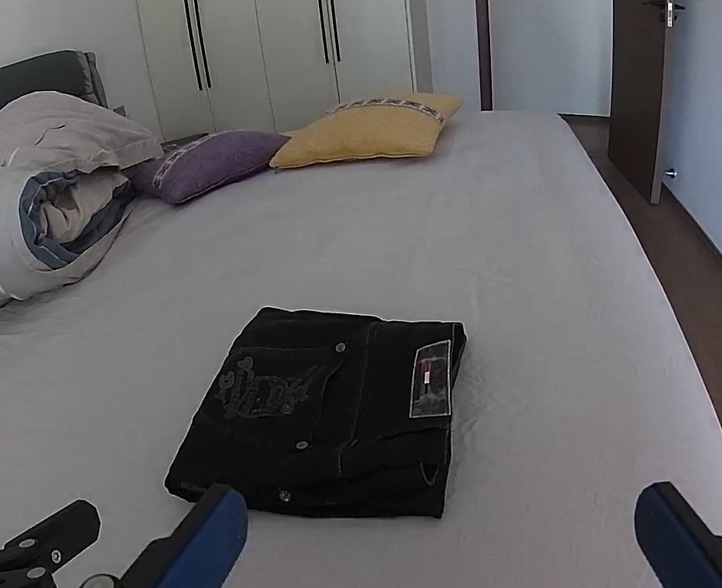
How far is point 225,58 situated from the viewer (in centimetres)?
262.9

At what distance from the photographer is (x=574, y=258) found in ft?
2.161

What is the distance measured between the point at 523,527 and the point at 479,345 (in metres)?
0.235

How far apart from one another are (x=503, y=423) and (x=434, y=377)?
0.080 m

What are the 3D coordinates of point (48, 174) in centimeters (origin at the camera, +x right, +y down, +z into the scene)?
(-74.4, -29.7, 91.4)

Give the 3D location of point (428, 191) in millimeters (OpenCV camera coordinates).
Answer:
(133, -211, 954)

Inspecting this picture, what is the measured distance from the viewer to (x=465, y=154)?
3.770ft

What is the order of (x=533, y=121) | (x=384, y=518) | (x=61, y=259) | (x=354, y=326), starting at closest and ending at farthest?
(x=384, y=518) < (x=354, y=326) < (x=61, y=259) < (x=533, y=121)

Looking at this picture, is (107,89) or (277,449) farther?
(107,89)

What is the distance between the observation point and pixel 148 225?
1.121m

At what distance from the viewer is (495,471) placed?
1.245ft

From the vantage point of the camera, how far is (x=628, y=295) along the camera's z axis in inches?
22.01

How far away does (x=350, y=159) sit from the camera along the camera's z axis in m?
1.193

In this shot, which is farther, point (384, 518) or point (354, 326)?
point (354, 326)

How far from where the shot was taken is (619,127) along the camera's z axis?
255.5 centimetres

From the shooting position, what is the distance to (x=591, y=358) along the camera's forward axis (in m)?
0.473

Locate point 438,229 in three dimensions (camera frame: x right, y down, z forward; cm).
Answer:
(12.8, -11.0, 79.1)

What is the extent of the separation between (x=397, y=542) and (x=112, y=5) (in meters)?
3.288

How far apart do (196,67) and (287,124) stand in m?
0.759

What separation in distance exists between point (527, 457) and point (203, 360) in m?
0.415

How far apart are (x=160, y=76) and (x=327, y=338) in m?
3.031

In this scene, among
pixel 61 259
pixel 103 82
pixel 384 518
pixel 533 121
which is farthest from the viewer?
pixel 103 82

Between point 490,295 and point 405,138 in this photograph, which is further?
point 405,138
